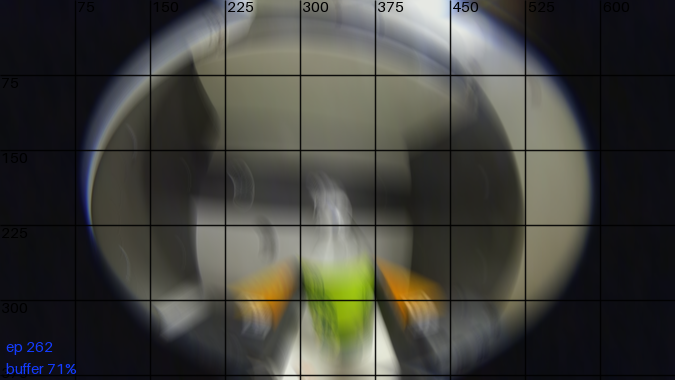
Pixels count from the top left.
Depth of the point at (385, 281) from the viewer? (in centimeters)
Around 11.2 centimeters
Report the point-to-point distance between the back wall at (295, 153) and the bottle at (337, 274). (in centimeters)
Around 29.6 centimeters
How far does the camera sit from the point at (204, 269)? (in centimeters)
Around 23.8 centimeters
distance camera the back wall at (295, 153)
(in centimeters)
Around 33.8 centimeters
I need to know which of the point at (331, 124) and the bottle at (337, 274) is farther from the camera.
The point at (331, 124)
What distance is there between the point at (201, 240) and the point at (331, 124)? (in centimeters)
Around 40.3 centimeters
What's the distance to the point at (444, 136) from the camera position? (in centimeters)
Around 29.8 centimeters
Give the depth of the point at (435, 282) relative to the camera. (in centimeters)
Around 26.7 centimeters
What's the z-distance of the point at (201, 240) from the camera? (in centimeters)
Around 25.0 centimeters
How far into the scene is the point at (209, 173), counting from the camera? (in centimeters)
Around 27.8 centimeters
